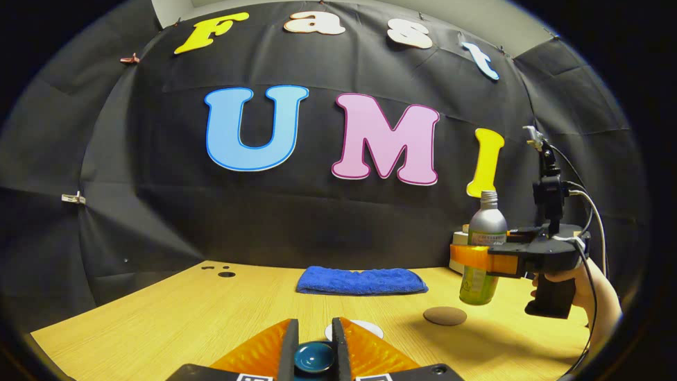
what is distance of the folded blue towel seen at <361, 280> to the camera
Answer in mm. 548 millimeters.
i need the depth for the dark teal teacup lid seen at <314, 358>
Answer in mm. 94 millimeters.
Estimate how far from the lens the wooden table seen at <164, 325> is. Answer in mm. 207 millimeters.
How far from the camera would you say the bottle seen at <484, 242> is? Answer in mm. 246 millimeters.
